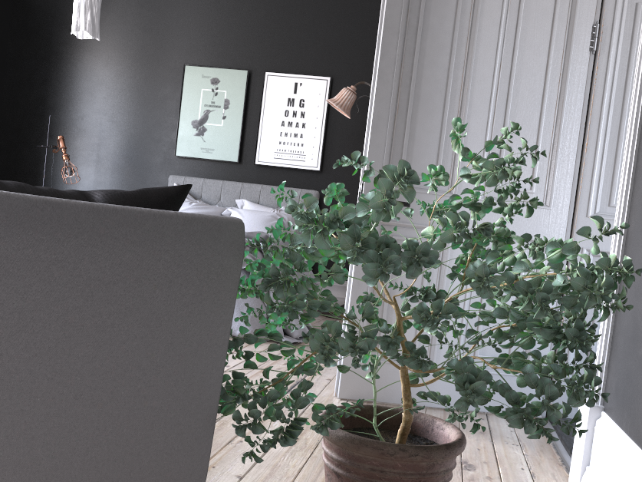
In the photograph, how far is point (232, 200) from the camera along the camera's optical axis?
7794mm

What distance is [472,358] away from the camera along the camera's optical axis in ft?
4.55

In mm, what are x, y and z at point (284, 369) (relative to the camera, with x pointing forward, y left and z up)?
(3914, 208, -744)

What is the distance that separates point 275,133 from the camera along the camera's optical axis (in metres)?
7.84

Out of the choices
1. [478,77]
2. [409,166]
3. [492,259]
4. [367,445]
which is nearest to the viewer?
[409,166]

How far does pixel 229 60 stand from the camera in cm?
801

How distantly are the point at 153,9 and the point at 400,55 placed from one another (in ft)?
18.7

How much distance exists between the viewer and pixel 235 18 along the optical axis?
8.01 meters

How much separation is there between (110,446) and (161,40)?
767 cm

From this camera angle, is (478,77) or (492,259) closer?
(492,259)

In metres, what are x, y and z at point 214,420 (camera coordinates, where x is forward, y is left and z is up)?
(1.30, 0.21, -0.35)

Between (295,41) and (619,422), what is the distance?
6606 millimetres

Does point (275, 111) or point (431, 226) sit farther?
point (275, 111)

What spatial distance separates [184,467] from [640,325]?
1364 mm

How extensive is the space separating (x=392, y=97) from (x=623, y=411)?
6.16 ft

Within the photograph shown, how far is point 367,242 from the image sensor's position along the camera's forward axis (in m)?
1.14

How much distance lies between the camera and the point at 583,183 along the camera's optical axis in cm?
342

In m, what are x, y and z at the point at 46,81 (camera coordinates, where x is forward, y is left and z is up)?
(8.43, 3.34, 1.93)

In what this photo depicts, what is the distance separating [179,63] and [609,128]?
19.1 ft

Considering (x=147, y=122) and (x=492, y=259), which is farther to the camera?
(x=147, y=122)

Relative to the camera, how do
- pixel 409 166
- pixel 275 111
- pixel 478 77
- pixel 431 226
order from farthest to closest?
pixel 275 111 > pixel 478 77 > pixel 431 226 > pixel 409 166

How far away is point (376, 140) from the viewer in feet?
10.9

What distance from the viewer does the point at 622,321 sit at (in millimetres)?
2132
